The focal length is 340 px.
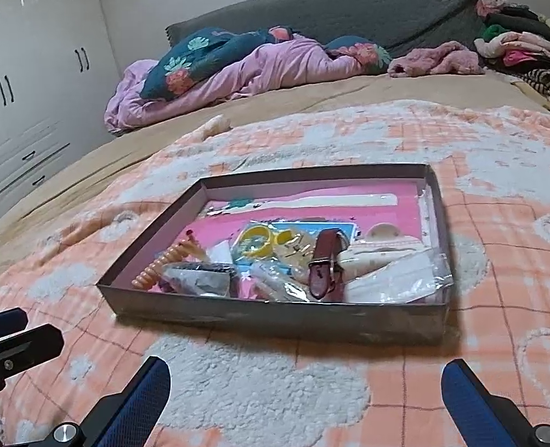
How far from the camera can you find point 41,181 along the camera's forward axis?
6.673 feet

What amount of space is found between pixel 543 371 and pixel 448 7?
2113 mm

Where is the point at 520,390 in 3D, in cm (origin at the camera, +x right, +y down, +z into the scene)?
(14.5, 9.5, 14.1)

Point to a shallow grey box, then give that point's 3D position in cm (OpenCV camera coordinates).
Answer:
(276, 320), at (0.1, 6.7, 22.6)

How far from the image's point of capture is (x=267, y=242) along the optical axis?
320 mm

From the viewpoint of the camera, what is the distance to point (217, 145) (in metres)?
0.751

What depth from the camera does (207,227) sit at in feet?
1.341

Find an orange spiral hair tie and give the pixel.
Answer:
[156, 268]

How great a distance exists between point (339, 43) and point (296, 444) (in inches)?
66.04

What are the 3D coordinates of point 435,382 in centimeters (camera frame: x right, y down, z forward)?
(9.9, 9.6, 17.4)

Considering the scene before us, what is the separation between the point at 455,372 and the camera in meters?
0.090

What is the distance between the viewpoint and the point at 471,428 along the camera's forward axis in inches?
2.84

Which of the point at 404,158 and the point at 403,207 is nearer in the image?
the point at 403,207

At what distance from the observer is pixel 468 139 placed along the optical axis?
20.12 inches

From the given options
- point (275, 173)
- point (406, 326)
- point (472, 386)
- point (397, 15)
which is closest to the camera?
point (472, 386)

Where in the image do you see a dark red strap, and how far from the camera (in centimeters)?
[328, 262], 22.5 centimeters

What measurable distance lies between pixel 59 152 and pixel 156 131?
143.5 centimetres

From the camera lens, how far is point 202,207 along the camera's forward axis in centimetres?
46.1

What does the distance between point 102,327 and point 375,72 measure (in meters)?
1.532

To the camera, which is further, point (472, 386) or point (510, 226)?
point (510, 226)
